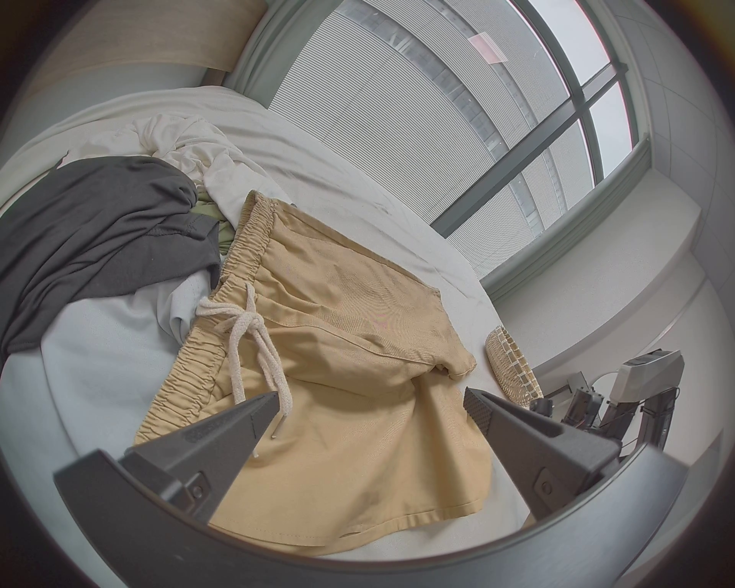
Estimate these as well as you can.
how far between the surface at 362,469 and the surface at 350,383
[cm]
Close to 8.7 centimeters.
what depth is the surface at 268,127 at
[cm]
Estimated at 48.7 centimeters.
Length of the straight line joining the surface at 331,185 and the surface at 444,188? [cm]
Estimated: 107.0 centimeters.
